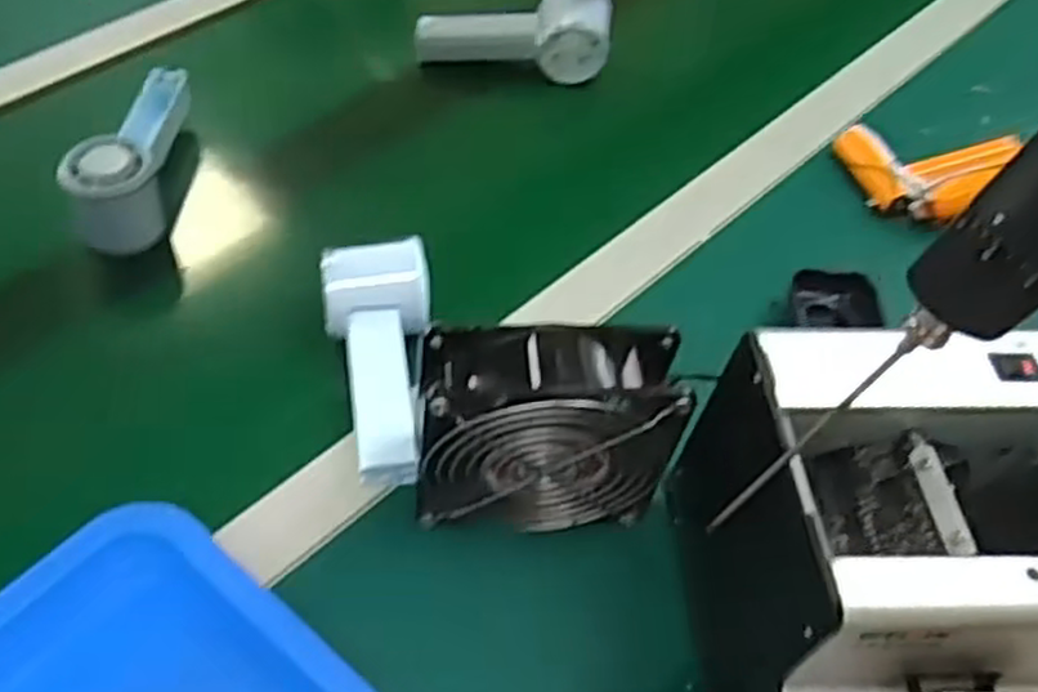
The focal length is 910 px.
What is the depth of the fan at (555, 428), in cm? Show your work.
Edge pixels: (421, 403), (695, 403)
True span ~ 13.0 cm
Apparent span = 695 - 421 = 274 px
Distance = focal length * true span / apparent span = 910 * 13.0 / 274 = 43.2 cm
